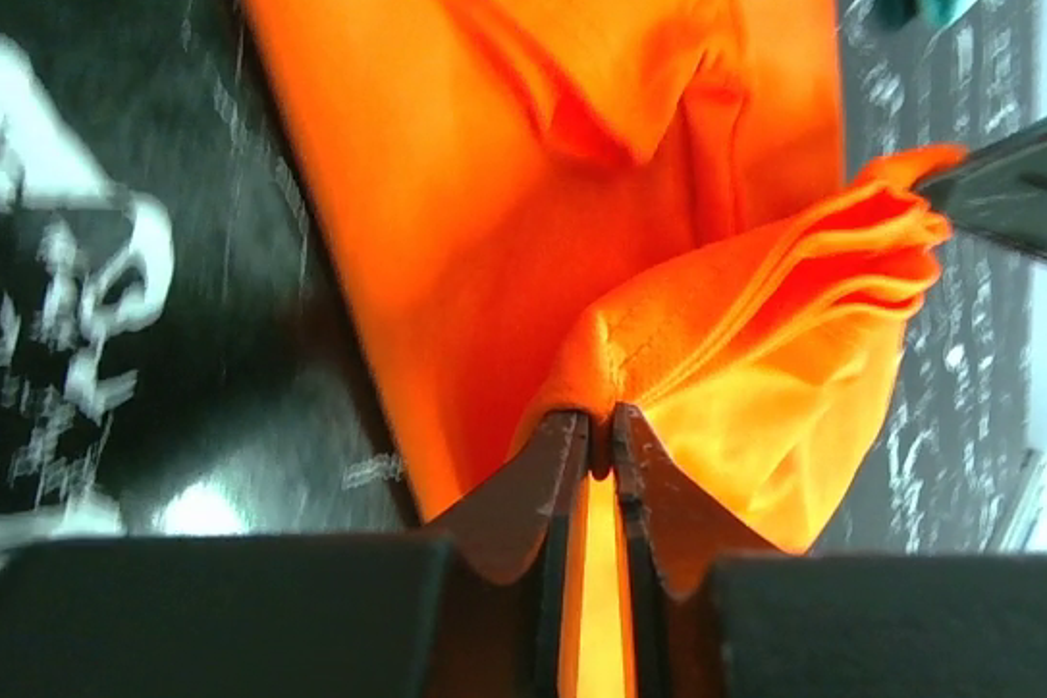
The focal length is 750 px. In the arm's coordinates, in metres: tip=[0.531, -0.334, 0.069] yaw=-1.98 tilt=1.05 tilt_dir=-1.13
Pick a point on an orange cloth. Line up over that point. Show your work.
Orange cloth: pixel (554, 64)
Going straight down, the gripper lands at: (487, 385)
Gap right in the picture ~ 0.019 m
Gap up in the picture ~ 0.072 m
Picture right, in the arm's axes = (cos(yaw), sin(yaw)) = (cos(-1.98), sin(-1.98)) = (-0.398, -0.917)
Picture up, in the arm's axes = (-sin(yaw), cos(yaw)) = (0.917, -0.398)
Move = gap right * picture right + gap up * picture up = 0.019 * (-0.398, -0.917) + 0.072 * (0.917, -0.398) = (0.058, -0.046) m
Goal = tip + move = (0.531, -0.334) + (0.058, -0.046) = (0.589, -0.380) m
Distance to move = sqrt(0.058**2 + (-0.046)**2) = 0.074 m
Lined up already (within 0.02 m)? 0.074 >= 0.02, so no
